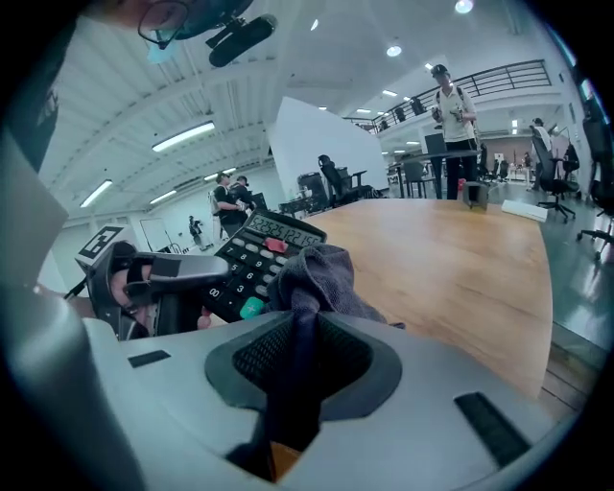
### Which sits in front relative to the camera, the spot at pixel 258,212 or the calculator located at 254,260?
The calculator located at 254,260

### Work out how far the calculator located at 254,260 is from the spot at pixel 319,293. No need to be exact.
0.09 metres

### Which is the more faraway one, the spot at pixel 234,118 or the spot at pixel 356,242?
The spot at pixel 234,118

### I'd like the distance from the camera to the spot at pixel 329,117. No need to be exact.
3.51 metres

